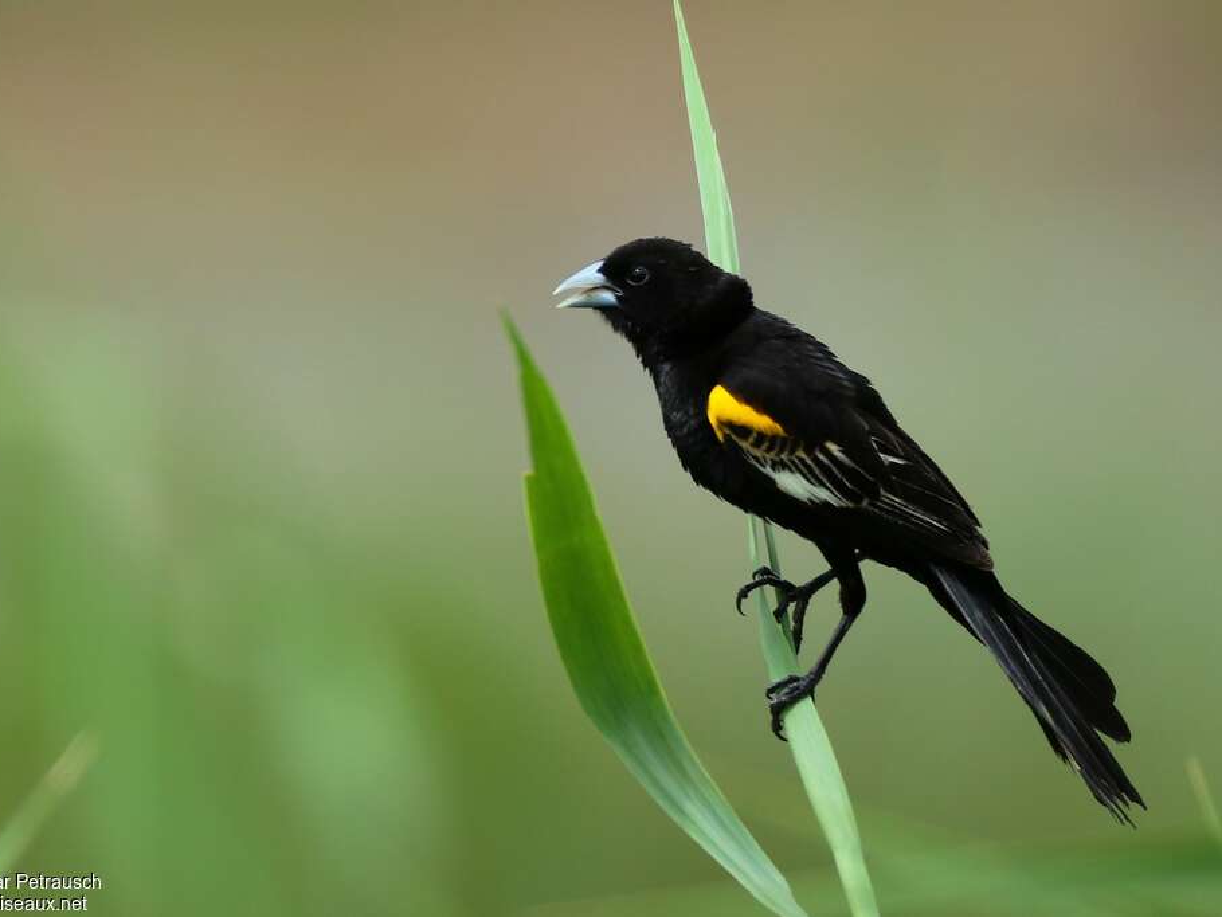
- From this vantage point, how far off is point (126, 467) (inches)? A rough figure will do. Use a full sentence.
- The depth of point (126, 467) is 14 in.
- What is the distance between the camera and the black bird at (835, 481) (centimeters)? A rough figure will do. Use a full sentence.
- Seen from the camera, the black bird at (835, 481) lies at a depth of 40 cm.
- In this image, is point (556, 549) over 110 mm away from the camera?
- Yes.
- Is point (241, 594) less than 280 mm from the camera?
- No.
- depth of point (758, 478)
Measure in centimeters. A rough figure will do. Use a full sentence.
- The depth of point (758, 478) is 40 cm.
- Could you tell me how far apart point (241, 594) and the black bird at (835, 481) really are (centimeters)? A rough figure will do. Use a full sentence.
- The segment joining point (241, 594) and the black bird at (835, 481) has a length of 12 cm.
